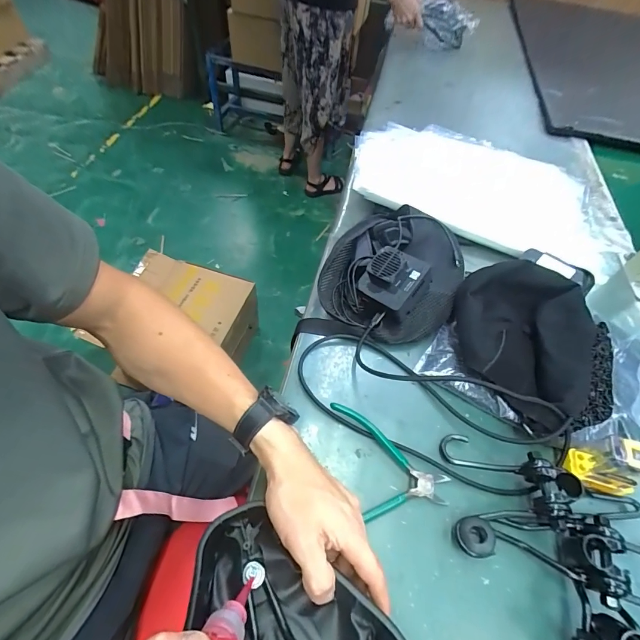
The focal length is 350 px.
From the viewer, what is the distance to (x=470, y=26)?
112.6cm

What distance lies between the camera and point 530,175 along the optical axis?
0.81m

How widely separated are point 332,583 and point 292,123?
171.2 cm

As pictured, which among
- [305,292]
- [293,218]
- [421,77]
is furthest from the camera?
[293,218]

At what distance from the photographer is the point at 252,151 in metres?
1.96

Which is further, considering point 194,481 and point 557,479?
point 194,481

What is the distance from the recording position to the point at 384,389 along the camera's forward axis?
1.481 ft

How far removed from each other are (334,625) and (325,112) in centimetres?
141.2

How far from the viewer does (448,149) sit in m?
0.81

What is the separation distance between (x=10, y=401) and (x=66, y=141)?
220.9 cm

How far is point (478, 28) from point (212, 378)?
144.9 centimetres

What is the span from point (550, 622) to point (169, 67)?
2.52 m

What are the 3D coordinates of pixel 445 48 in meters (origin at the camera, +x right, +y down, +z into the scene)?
(0.387, -0.836, 1.088)

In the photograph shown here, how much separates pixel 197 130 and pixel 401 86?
1.46 metres

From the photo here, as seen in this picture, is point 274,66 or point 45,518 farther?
point 274,66

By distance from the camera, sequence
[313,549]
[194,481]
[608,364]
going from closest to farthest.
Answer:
[313,549] < [608,364] < [194,481]

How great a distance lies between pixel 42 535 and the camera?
30.9 cm

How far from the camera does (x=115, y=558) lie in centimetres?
41.2

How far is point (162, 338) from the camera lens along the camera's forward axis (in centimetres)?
34.5

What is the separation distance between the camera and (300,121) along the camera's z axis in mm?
1542

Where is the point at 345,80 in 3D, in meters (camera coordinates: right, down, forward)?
(0.097, -0.914, 1.349)

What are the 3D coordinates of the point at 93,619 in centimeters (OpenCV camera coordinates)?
(-25.1, 33.1, 39.1)
